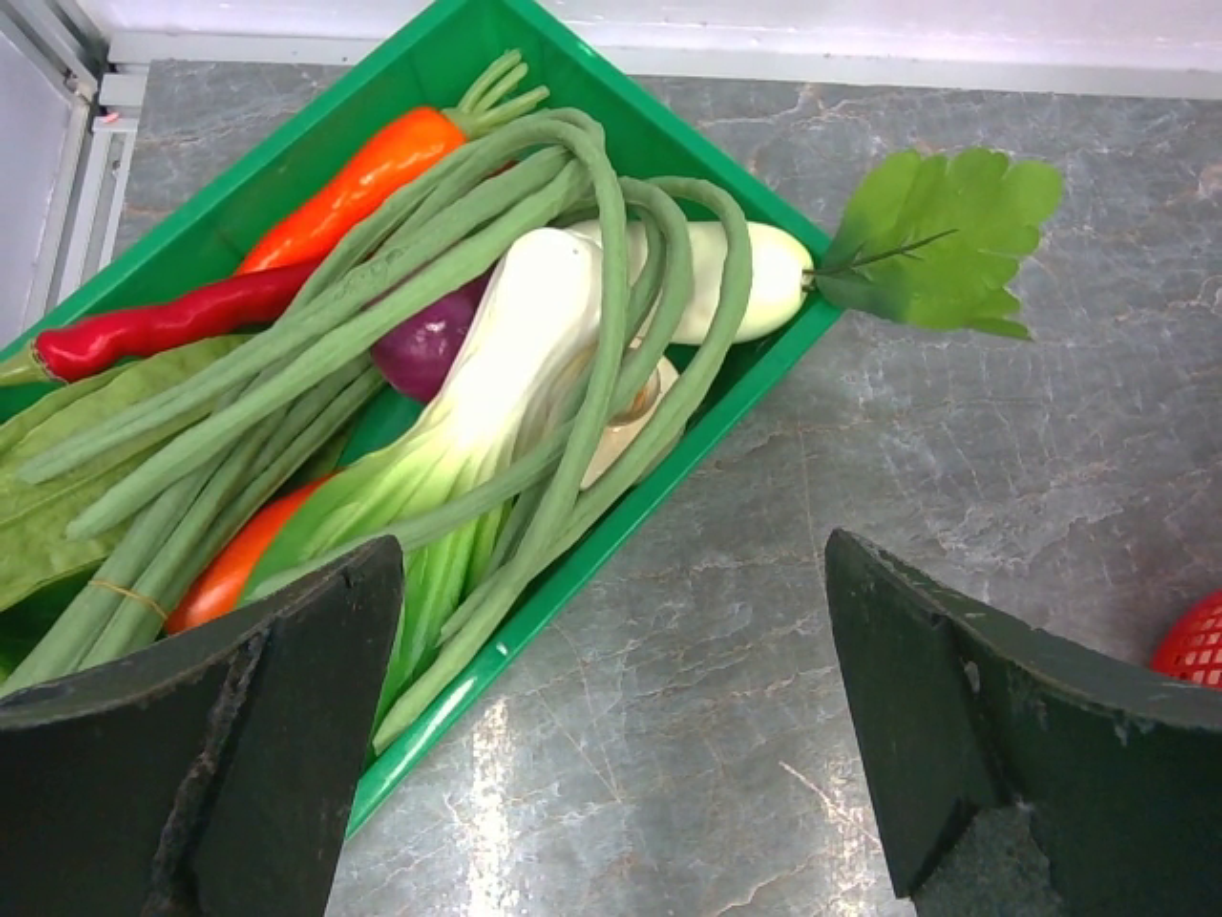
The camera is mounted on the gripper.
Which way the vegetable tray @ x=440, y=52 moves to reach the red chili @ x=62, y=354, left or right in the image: left.
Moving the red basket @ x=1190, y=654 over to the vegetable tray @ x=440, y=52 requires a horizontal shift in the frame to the left.
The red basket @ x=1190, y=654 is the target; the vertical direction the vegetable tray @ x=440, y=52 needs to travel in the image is down.
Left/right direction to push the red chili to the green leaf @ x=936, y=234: right.
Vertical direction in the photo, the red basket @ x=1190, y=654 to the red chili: up.
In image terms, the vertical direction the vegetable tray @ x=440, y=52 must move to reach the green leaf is down.
